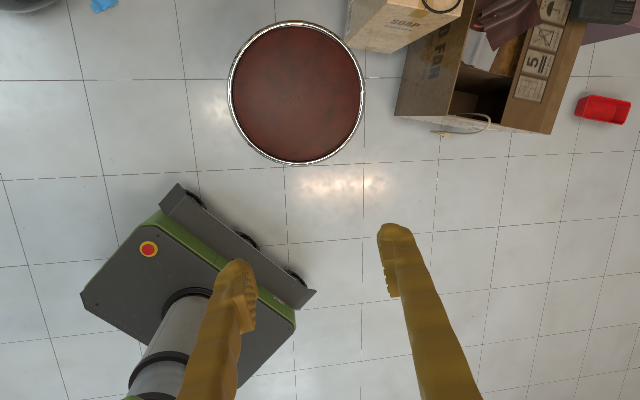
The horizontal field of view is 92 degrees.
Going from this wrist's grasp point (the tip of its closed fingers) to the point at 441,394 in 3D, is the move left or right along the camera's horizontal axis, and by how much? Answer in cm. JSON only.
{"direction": "right", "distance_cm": 2.8}

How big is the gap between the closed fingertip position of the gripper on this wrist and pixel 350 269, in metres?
1.131

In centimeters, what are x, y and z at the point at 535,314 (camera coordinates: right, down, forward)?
(103.4, 55.0, 148.0)

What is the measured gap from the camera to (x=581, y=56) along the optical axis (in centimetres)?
117.6

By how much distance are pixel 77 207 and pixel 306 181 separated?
785mm

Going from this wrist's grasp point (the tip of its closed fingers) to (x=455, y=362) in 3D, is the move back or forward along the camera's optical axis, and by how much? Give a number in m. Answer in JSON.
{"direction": "back", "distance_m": 0.097}

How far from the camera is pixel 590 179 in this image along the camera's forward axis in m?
1.327

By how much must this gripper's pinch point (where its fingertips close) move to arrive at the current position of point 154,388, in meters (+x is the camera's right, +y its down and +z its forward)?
(-0.327, 0.340, 0.443)

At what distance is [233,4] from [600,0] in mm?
972

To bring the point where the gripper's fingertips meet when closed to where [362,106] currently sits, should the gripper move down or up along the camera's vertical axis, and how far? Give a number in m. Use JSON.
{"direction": "up", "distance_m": 0.240}

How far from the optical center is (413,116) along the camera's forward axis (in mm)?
998

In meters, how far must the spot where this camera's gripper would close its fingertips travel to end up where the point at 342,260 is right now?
1.103

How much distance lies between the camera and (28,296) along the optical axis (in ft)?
3.606

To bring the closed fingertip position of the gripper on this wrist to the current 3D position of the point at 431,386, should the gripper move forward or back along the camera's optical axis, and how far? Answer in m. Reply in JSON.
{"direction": "back", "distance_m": 0.101}

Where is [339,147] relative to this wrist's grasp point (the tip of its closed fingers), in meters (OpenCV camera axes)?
(0.046, -0.153, 0.521)

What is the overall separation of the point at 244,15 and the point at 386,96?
1.765ft

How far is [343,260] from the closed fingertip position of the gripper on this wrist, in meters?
1.105

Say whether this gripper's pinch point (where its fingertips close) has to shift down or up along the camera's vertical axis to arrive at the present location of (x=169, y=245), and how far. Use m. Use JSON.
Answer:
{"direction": "down", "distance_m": 0.096}

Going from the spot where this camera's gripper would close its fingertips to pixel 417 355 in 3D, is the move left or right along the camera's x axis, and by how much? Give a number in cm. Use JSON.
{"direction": "right", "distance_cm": 2.7}

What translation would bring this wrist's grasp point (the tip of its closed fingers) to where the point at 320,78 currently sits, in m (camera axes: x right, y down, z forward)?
(0.003, -0.282, 0.458)
